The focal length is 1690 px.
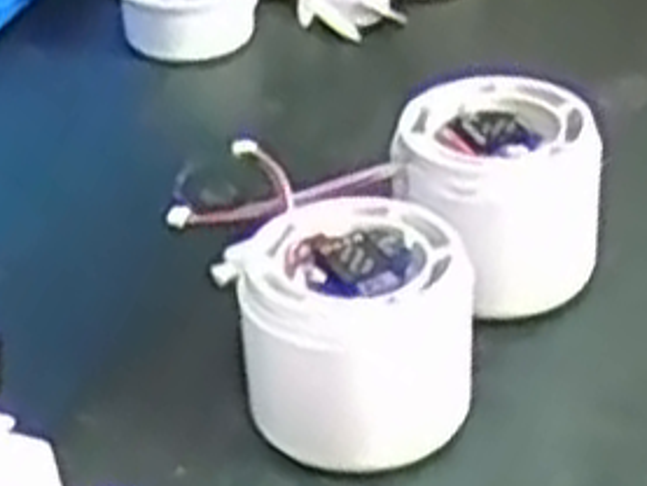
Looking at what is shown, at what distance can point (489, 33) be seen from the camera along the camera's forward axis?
664 millimetres

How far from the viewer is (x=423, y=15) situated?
656 millimetres

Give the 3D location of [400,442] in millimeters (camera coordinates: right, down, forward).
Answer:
(20, 51, 429)

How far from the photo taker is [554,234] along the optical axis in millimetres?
477

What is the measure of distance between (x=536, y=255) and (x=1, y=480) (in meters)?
0.164

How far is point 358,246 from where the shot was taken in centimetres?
43.2

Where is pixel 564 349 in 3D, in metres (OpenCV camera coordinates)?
(0.069, 0.031, 0.484)

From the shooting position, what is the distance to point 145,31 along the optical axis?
0.640 meters

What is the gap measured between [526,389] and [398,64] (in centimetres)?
21.6

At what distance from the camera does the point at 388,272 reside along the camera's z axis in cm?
42.5

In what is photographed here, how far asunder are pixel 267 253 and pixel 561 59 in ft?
0.870

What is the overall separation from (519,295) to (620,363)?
34 mm

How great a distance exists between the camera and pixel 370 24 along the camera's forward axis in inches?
25.40

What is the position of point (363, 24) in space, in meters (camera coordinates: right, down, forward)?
(0.015, -0.082, 0.645)

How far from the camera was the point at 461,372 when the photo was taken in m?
0.433

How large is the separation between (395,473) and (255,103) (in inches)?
9.95

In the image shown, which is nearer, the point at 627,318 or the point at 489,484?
the point at 489,484

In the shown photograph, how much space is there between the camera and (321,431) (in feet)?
1.399

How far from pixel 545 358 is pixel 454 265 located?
69mm
